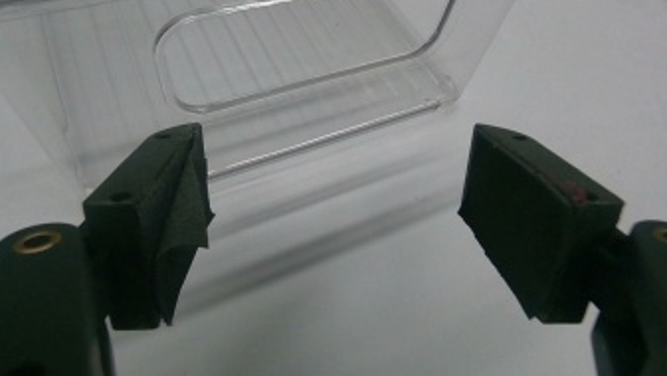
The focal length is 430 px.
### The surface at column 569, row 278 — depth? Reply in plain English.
The surface at column 569, row 278 lies at roughly 7.9 cm from the camera.

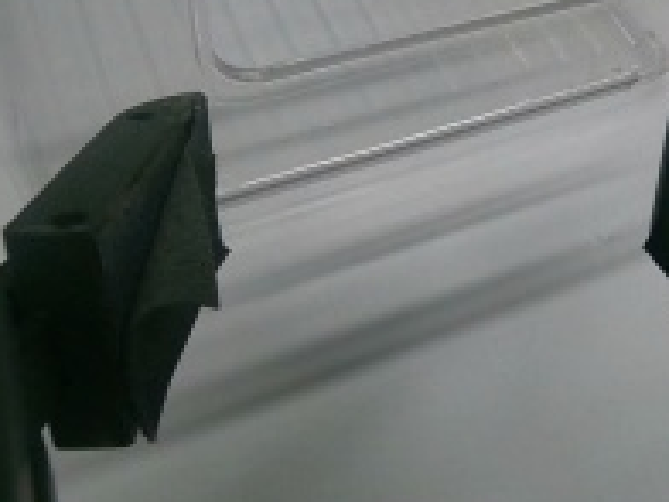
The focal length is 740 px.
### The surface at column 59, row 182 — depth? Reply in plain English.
The surface at column 59, row 182 lies at roughly 8.3 cm from the camera.

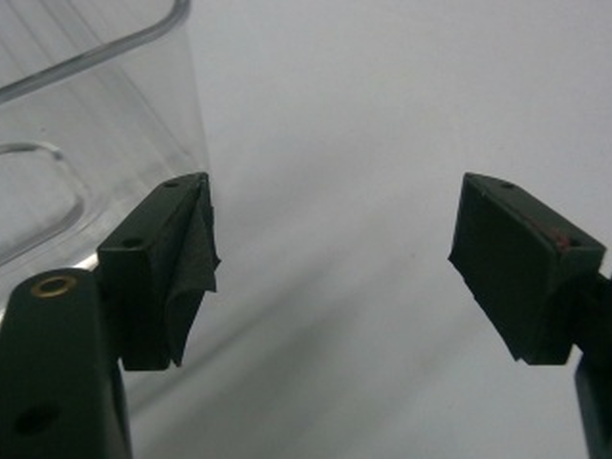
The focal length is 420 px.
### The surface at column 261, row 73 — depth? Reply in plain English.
The surface at column 261, row 73 lies at roughly 17.2 cm from the camera.

